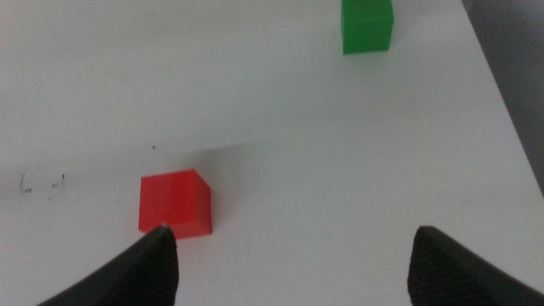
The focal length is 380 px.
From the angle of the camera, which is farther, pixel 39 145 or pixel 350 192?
pixel 39 145

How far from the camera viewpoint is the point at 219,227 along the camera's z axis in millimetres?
376

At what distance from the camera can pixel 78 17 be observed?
0.516 meters

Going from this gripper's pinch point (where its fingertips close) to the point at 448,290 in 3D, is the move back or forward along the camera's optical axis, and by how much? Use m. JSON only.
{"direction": "back", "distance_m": 0.024}

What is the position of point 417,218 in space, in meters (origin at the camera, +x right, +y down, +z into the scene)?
(0.133, 0.060, 0.354)

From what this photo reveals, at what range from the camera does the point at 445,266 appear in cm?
9.6

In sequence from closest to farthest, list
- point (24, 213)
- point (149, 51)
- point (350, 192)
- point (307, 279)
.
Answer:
point (307, 279) → point (350, 192) → point (24, 213) → point (149, 51)

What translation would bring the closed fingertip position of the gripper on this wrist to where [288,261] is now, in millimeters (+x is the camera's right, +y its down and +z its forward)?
(8, 69, 236)

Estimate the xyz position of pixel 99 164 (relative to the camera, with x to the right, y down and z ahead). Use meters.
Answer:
(-0.188, 0.013, 0.422)

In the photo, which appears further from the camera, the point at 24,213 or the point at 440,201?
the point at 24,213

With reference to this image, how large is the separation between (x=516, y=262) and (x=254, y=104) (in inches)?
11.30

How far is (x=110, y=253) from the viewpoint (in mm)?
380

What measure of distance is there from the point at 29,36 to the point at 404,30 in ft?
1.573

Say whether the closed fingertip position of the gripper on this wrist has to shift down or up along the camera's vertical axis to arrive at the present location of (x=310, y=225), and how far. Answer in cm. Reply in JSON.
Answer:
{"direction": "down", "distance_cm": 3.8}

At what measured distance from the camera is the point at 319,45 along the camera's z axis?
44.7 cm

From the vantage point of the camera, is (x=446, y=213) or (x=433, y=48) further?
(x=433, y=48)

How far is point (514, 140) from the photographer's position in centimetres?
37.1

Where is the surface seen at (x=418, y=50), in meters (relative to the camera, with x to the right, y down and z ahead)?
(0.161, -0.112, 0.425)

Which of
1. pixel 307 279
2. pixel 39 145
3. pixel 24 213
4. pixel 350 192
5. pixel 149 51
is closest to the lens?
pixel 307 279

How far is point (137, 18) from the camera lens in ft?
1.651

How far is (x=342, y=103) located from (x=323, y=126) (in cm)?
3.4

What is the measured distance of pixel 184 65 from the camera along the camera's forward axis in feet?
1.516

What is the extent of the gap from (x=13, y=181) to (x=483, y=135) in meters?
0.498

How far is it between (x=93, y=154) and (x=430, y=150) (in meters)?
0.357

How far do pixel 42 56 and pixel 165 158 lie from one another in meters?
0.237

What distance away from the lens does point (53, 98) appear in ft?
1.531

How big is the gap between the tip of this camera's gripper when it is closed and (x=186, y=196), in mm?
232
